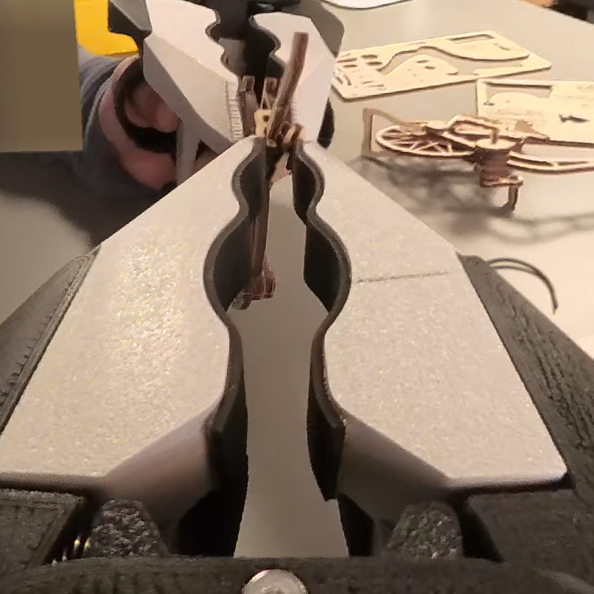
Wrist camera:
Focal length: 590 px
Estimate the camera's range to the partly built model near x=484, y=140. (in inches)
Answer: About 11.5 in.
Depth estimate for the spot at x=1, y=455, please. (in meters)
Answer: About 0.070 m.
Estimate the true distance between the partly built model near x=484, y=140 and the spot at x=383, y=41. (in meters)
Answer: About 0.249 m.
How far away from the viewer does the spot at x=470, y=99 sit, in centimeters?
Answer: About 39.8 cm.
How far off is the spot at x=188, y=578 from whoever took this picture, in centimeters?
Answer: About 5.7 cm.
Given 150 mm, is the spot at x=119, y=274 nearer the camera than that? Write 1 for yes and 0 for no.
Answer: 1
